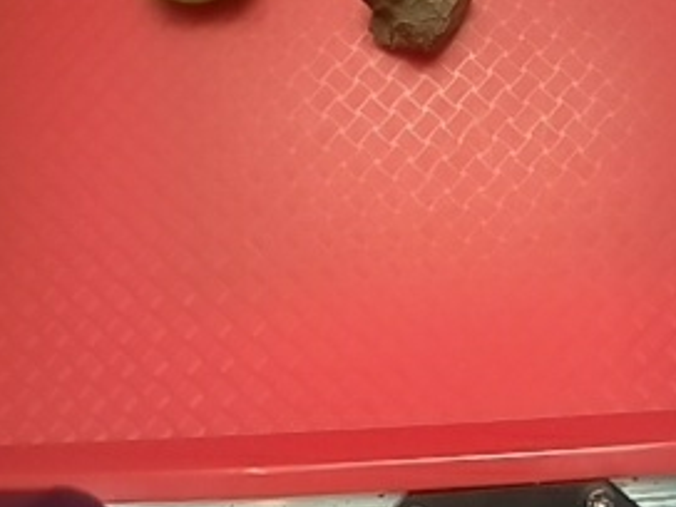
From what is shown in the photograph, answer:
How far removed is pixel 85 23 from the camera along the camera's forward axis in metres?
0.299

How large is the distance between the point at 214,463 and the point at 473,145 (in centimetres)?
13.8

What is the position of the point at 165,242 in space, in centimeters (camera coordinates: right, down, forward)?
(-6.0, -0.4, 29.1)

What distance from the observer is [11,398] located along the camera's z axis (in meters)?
0.293

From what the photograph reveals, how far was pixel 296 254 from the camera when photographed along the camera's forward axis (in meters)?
0.287

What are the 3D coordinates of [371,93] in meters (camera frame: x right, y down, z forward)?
(0.011, -0.056, 0.287)

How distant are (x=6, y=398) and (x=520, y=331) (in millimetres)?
180

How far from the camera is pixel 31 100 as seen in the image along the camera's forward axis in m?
0.300

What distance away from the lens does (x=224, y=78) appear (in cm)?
29.3

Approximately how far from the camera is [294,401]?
28.4cm

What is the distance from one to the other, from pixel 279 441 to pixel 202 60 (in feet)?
0.444

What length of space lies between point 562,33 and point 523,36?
0.046 ft

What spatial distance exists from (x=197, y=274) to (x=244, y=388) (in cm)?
4.3

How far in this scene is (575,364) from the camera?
0.903 ft

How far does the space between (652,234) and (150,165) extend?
177 mm

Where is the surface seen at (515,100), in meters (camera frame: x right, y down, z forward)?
(0.062, -0.053, 0.282)

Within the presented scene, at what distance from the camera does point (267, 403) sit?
0.285m

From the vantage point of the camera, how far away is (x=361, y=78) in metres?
0.288
